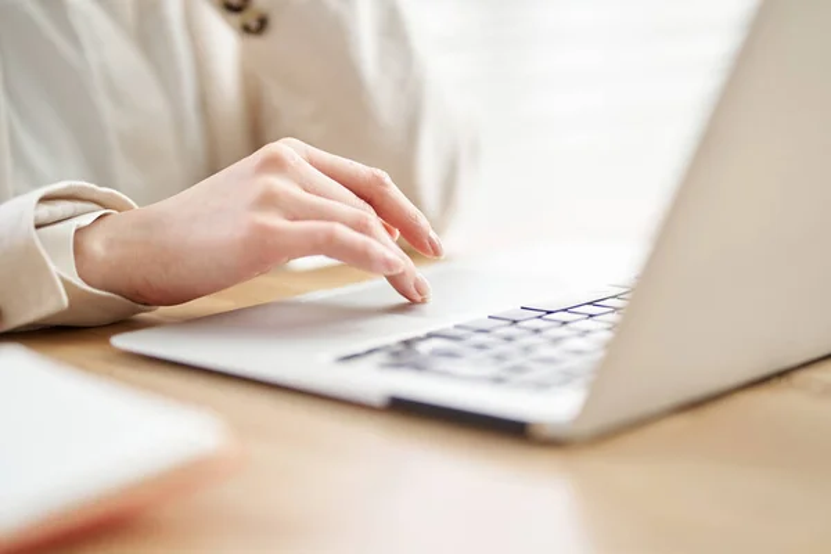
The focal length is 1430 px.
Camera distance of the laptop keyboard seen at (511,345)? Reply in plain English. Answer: Depth: 653 mm.
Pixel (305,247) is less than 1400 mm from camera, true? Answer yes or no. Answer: Yes
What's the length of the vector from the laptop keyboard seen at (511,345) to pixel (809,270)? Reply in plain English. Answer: About 136 mm, straight-line.
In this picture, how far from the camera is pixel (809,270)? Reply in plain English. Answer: Pixel (809,270) sits about 623 mm away.
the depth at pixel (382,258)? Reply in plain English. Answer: Approximately 751 mm.
